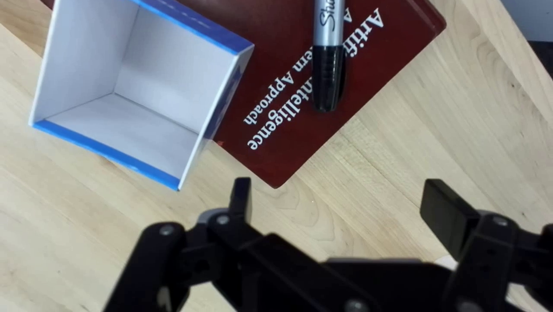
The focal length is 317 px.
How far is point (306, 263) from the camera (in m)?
0.09
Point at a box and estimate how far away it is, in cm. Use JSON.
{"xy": [142, 87], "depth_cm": 25.8}
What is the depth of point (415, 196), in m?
0.34
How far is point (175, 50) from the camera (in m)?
0.25
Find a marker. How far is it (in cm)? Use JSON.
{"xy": [328, 56], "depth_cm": 22.8}
